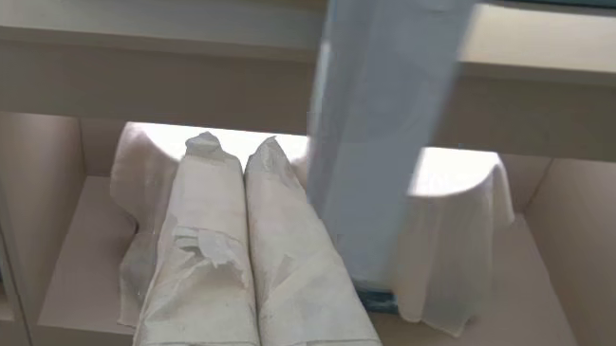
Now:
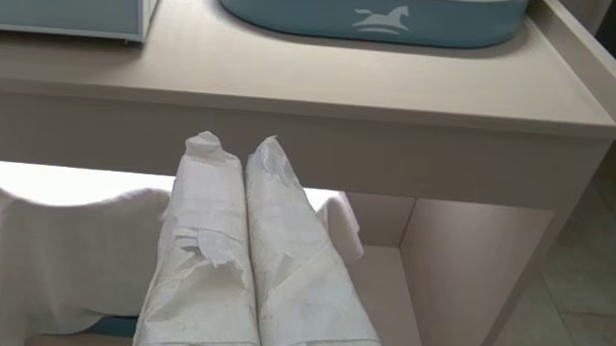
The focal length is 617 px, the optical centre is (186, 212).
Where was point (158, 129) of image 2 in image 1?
hidden
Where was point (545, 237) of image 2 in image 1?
out of view
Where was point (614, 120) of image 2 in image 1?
out of view
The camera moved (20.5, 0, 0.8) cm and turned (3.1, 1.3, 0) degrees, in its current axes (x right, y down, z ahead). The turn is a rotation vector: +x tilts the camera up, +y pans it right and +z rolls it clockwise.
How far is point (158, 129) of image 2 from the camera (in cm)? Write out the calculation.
Same point in image 1: hidden, so can't triangulate
Estimated depth: about 57.5 cm
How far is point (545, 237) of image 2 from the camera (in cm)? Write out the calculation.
Same point in image 1: out of view, so can't triangulate
Estimated depth: about 64.4 cm
